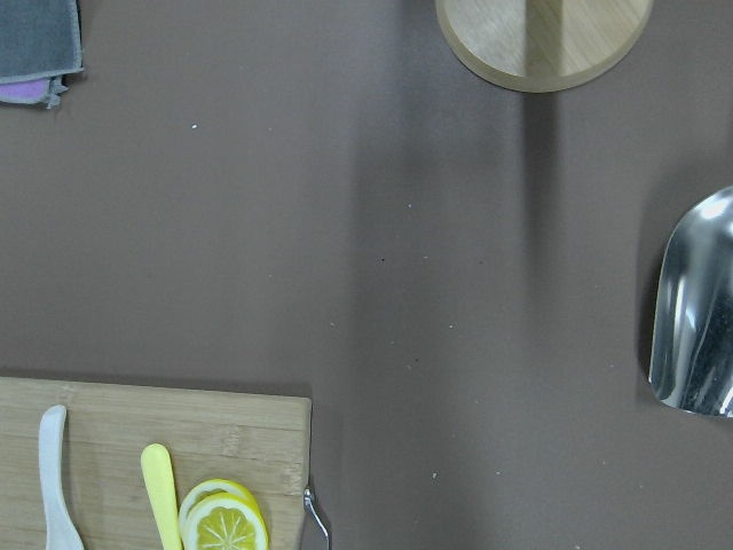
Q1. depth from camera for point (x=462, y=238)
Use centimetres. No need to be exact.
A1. 38 centimetres

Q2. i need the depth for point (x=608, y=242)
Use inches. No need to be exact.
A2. 14 inches

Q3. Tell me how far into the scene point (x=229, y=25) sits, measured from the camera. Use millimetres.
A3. 421 millimetres

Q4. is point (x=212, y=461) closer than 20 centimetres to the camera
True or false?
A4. False

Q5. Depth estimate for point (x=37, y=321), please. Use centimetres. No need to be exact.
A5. 43 centimetres

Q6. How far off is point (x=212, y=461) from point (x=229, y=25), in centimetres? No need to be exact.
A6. 33 centimetres

